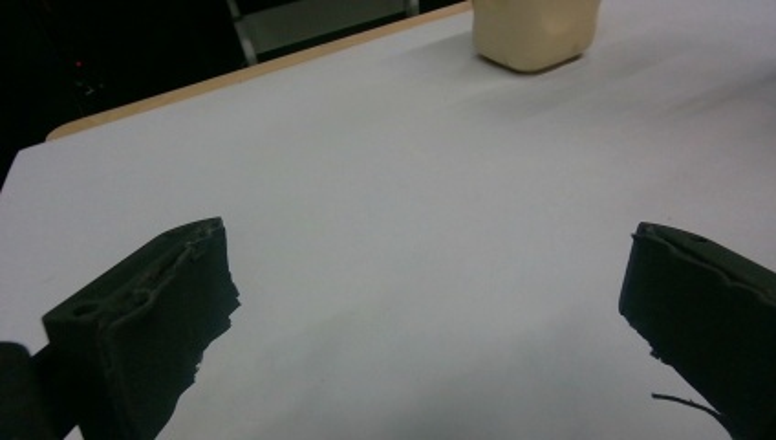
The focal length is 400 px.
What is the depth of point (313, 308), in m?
0.182
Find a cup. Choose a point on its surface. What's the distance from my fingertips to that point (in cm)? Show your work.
Where the fingertips would meet: at (421, 247), depth ~ 11.4 cm
Cup: at (535, 32), depth ~ 30.0 cm
Ahead = object depth - fingertip depth = 30.0 - 11.4 = 18.6 cm
Right of the fingertips ~ 10.2 cm
Down from the fingertips ~ -15.0 cm
Straight-line distance = sqrt(ahead**2 + right**2 + down**2) = sqrt(18.6**2 + 10.2**2 + (-15.0)**2) = 26.0 cm
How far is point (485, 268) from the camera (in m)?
0.186
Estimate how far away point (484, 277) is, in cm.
18.3
